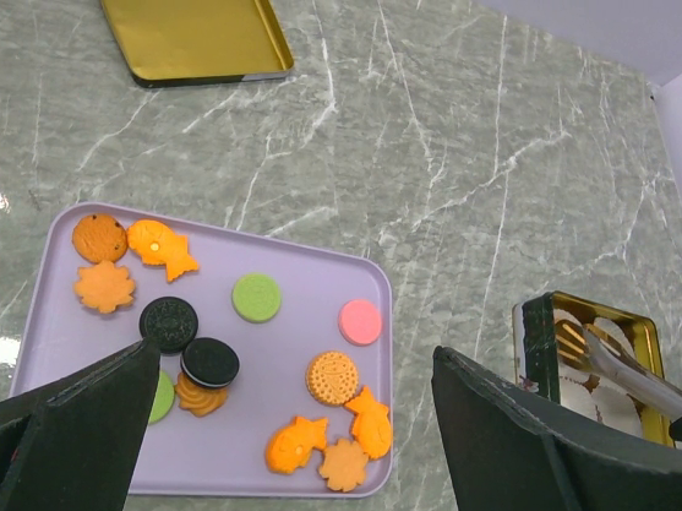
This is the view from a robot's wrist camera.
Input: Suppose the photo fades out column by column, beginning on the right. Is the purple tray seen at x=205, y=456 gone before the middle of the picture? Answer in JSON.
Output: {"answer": "no"}
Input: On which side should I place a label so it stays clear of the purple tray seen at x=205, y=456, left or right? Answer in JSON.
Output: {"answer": "right"}
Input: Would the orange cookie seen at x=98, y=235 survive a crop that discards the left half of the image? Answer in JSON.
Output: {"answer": "no"}
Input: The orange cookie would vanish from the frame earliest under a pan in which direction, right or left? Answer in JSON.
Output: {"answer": "right"}
